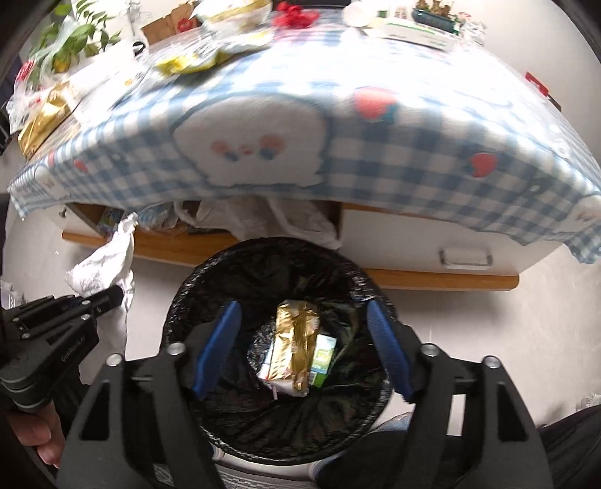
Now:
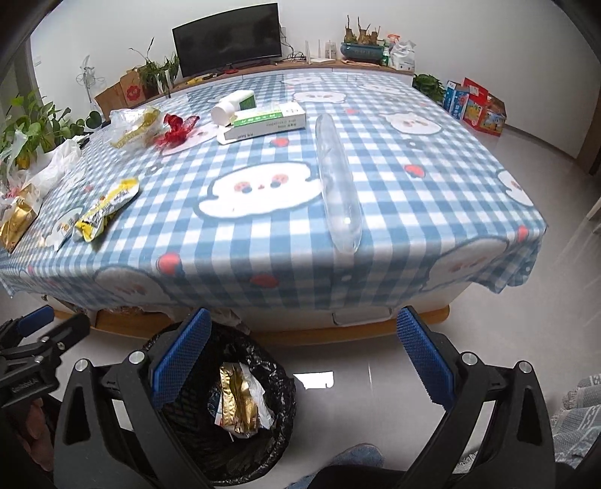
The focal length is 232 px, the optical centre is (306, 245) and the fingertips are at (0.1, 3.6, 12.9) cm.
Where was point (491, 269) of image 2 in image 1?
[583, 236]
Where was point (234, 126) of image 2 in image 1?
[388, 23]
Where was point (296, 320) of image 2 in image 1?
[405, 252]
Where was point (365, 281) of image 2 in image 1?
[537, 199]
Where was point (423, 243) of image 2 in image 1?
[580, 178]
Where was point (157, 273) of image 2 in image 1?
[346, 110]
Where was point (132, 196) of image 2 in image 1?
[258, 45]
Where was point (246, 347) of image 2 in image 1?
[353, 276]
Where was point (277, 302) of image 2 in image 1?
[459, 203]
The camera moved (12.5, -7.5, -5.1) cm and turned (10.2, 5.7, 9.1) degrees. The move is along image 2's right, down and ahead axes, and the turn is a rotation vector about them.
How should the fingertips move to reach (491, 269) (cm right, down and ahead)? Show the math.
In image 1: (583, 236)
Lens distortion: too large to triangulate
Depth ≈ 22.6 cm
Right of the camera ≈ 23.8 cm
Down from the camera ≈ 3.2 cm
From the fingertips = (right, down, depth) − fingertips = (23.8, 3.2, 22.6) − (0.1, 3.6, 12.9) = (23.7, -0.4, 9.7) cm
If I closed now, would that point be between the fingertips? no
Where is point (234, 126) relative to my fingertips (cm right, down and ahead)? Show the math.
In image 1: (388, 23)
Lens distortion: too large to triangulate
Depth ≈ 25.2 cm
Right of the camera ≈ -8.9 cm
Down from the camera ≈ -14.8 cm
From the fingertips = (right, down, depth) − fingertips = (-8.9, -14.8, 25.2) − (0.1, 3.6, 12.9) = (-9.0, -18.4, 12.3) cm
If I closed now, would that point be between the fingertips? no
